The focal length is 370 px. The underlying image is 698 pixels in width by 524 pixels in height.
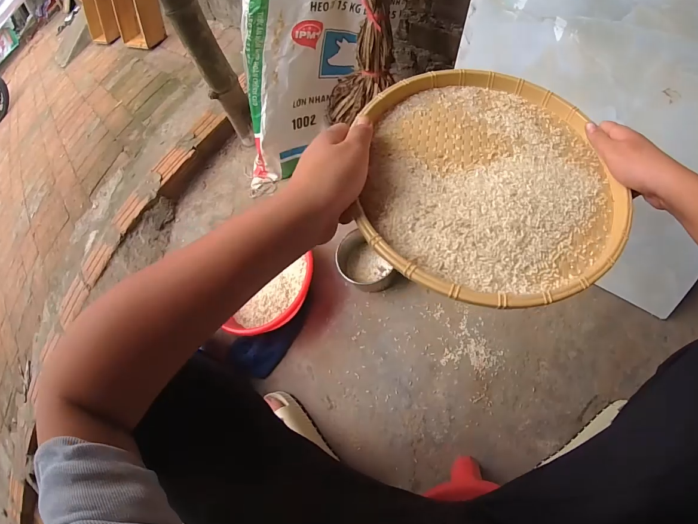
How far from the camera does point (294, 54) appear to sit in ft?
2.267

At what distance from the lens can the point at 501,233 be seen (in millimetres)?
273

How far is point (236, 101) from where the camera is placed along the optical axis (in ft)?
2.758

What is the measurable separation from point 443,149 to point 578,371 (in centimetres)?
54.0

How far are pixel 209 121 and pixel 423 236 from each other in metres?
0.950

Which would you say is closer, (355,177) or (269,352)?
(355,177)

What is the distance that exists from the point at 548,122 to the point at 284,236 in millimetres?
294

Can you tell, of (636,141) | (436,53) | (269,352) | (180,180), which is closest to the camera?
(636,141)

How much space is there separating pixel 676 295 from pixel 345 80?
2.818ft

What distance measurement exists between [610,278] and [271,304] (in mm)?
697

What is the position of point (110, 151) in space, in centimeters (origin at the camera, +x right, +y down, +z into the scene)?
(-93.5, -38.4, 113.9)

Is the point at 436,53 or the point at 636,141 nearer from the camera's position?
the point at 636,141

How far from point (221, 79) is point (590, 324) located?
961 mm

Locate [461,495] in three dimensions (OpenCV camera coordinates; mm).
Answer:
(141, 345, 443)

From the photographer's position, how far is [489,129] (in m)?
0.330

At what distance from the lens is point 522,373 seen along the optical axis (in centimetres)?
61.5

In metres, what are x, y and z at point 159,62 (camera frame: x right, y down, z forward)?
(-0.913, -0.844, 1.318)

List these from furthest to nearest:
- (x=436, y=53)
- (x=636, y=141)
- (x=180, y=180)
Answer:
(x=180, y=180)
(x=436, y=53)
(x=636, y=141)

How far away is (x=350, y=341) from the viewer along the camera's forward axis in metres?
0.720

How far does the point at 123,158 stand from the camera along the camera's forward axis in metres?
1.108

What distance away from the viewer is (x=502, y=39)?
19.70 inches

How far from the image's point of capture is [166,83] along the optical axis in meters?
1.215
